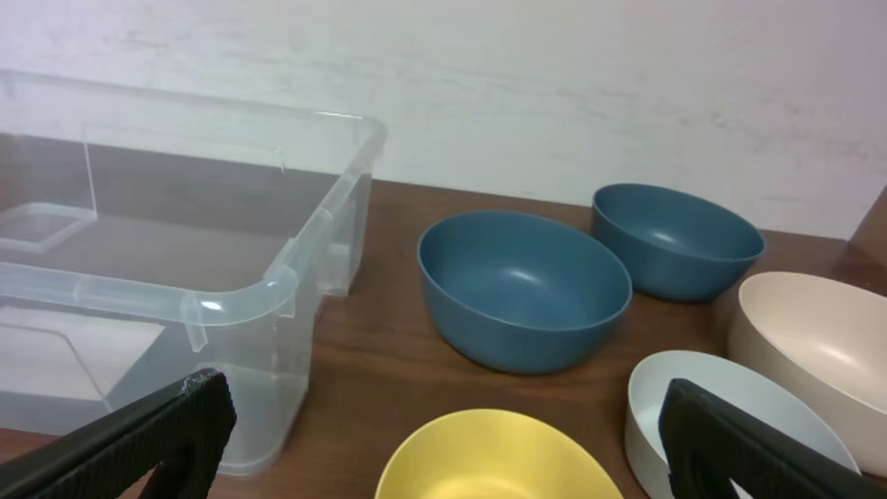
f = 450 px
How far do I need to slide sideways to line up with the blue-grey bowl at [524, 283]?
78 millimeters right
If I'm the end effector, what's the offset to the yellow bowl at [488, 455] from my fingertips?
27 millimeters right, 139 millimeters down, 109 millimeters forward
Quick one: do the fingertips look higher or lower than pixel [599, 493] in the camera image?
higher
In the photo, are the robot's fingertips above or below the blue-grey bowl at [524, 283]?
below
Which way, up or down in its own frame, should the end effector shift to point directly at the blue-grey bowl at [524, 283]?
down
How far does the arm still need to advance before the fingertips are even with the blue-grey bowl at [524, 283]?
303 millimeters
